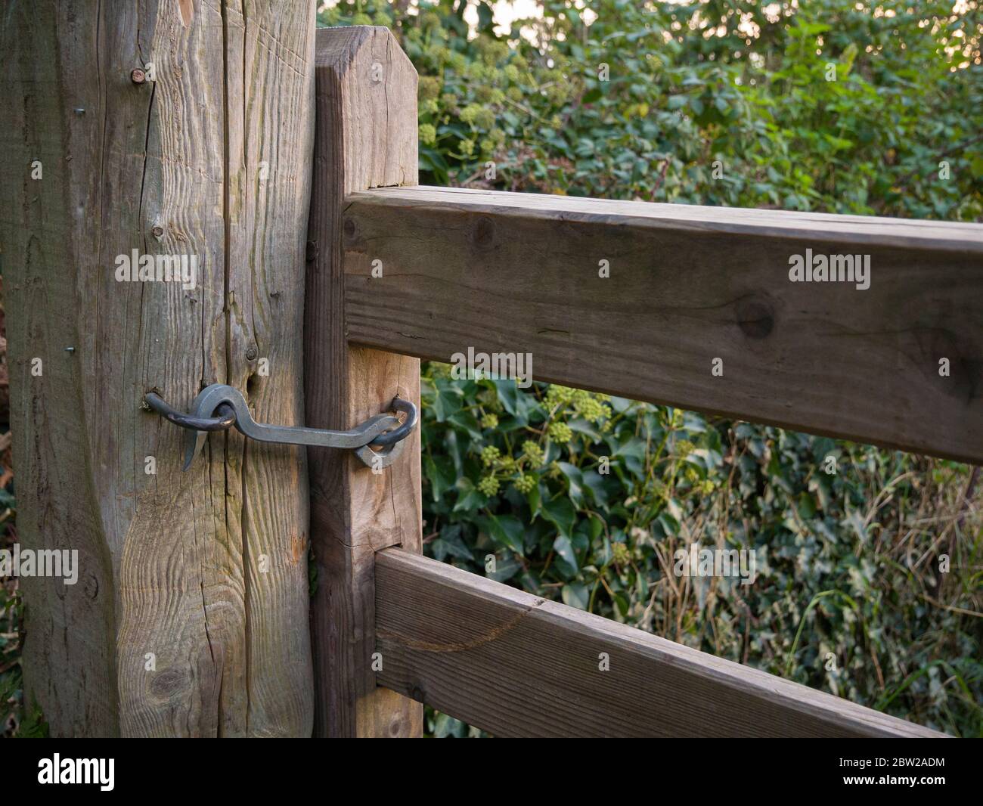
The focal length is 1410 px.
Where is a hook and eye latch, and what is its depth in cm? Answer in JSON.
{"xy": [240, 416], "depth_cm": 91.1}
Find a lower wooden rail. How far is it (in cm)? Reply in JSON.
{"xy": [564, 662], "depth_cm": 90.4}
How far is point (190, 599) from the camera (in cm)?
93.0
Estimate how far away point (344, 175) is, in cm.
93.9
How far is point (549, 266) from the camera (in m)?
0.83
